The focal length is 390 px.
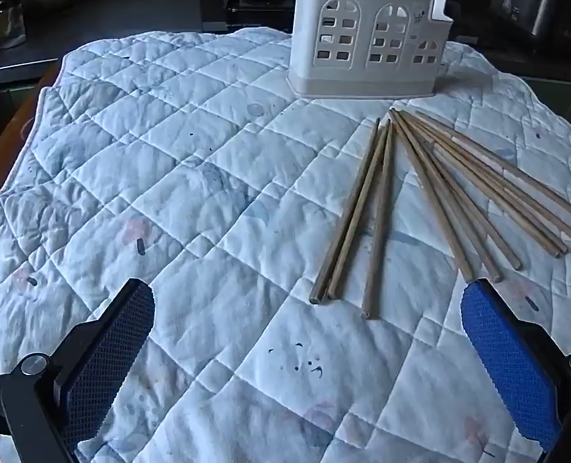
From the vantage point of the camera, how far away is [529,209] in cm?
31.3

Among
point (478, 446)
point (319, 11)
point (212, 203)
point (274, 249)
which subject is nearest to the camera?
point (478, 446)

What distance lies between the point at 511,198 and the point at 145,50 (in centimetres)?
51.5

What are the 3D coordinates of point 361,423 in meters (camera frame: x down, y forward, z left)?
(0.101, 0.181, -0.037)

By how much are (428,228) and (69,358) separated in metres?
0.27

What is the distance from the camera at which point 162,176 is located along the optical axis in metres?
0.31

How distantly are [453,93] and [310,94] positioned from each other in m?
0.22

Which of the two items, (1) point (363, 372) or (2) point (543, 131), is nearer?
(1) point (363, 372)

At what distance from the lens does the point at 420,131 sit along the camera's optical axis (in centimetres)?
38.3

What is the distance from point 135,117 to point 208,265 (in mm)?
211

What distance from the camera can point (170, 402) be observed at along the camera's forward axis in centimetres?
18.1

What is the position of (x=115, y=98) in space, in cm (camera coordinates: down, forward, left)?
(-14.6, 39.5, 19.8)

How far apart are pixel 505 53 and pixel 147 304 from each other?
1008 mm

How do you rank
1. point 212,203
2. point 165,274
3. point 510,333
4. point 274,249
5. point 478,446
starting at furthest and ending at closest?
point 212,203
point 274,249
point 165,274
point 478,446
point 510,333

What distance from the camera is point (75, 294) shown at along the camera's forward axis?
220mm

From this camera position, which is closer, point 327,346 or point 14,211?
point 327,346

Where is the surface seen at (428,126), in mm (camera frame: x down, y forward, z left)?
(-113, 393, -157)

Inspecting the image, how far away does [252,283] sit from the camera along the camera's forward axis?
0.24 metres

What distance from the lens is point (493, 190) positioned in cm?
32.3

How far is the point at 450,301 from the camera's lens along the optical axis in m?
0.24

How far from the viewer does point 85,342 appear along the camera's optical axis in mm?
80

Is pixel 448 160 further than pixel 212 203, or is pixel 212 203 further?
pixel 448 160

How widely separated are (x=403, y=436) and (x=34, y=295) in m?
0.23
